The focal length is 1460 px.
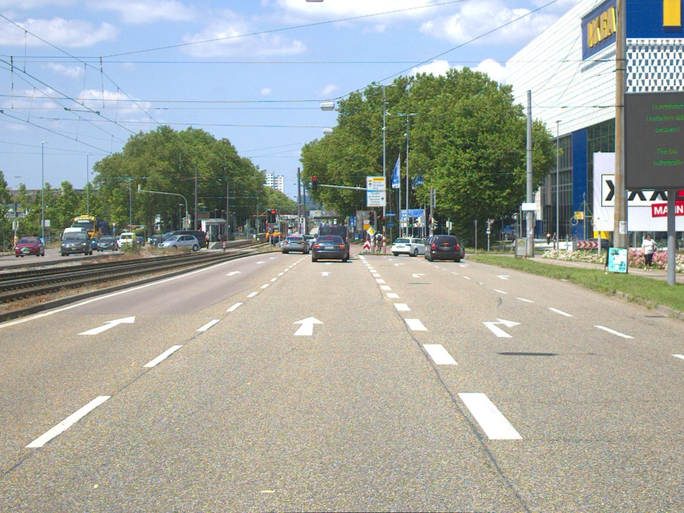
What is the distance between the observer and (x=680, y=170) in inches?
1587

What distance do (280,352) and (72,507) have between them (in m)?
10.0

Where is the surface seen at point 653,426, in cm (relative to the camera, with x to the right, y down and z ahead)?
(244, 132, 1143)

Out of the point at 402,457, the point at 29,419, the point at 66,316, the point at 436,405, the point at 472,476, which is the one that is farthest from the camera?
the point at 66,316

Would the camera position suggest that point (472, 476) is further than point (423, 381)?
No

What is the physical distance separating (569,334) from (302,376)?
7.85 meters

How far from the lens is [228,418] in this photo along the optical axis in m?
11.7

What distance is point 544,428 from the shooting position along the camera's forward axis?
36.9ft

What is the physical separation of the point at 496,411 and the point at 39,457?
414cm

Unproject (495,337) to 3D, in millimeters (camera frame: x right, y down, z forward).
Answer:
(2176, 1139, 20709)

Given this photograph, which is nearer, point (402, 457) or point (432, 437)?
point (402, 457)

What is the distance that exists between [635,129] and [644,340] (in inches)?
1192

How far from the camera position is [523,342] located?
19.8 metres

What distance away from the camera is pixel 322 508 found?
796 cm

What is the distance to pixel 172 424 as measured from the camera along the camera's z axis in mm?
11411

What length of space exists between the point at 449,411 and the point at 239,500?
14.0 feet

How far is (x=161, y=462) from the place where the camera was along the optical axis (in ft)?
31.7

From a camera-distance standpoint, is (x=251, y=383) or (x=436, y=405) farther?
(x=251, y=383)

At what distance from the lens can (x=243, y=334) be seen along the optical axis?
21.2 meters

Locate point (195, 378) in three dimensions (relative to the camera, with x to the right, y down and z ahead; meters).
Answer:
(-1.50, 1.24, 15.03)

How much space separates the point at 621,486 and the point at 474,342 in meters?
11.1

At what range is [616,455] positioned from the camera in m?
9.87

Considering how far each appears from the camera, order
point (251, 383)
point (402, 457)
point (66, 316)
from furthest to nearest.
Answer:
point (66, 316) → point (251, 383) → point (402, 457)
